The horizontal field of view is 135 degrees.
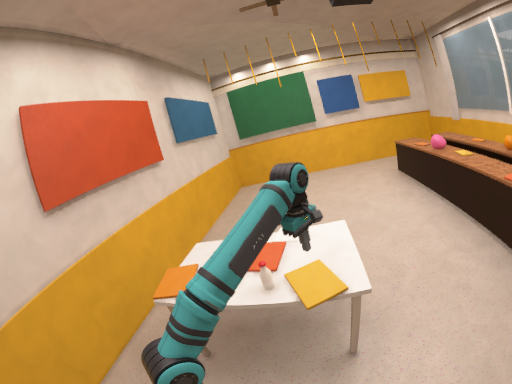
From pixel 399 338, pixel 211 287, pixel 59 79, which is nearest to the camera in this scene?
pixel 211 287

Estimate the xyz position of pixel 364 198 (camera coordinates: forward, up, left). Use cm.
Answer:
(363.2, -11.9, -198.9)

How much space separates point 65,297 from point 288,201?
2.082 metres

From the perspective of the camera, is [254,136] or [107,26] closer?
[107,26]

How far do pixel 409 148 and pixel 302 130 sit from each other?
3.162m

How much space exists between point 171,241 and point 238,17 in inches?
146.99

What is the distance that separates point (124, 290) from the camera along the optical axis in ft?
6.280

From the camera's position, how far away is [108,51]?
6.997 ft

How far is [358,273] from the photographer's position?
104.1cm

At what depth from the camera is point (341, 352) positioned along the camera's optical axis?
1.231m

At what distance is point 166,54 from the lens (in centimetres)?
333.0

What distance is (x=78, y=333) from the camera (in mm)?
1180

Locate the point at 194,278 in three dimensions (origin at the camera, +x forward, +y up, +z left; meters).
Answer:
(0.400, -0.174, 0.124)

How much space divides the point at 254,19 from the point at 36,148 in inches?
144.90

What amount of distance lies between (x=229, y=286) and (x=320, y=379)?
1400 mm

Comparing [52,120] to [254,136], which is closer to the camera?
[52,120]

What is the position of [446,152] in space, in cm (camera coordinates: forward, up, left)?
(247.1, 63.0, -303.7)

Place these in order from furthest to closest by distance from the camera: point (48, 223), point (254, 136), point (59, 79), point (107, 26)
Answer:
point (254, 136), point (107, 26), point (59, 79), point (48, 223)

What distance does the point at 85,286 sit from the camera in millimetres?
1460

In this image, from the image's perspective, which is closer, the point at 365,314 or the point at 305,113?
the point at 365,314

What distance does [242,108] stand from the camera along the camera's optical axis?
234.30 inches

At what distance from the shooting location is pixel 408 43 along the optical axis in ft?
14.401

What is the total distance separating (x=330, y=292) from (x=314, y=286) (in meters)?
0.102
